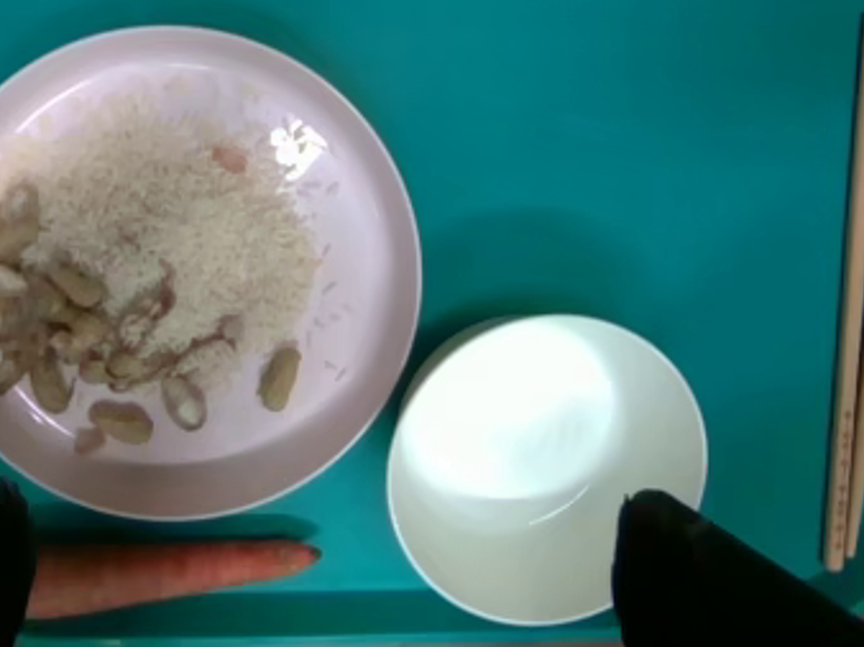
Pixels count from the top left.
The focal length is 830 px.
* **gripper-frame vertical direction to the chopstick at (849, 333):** down
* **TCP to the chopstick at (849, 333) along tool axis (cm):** 22
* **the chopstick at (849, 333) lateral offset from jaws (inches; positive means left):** -9
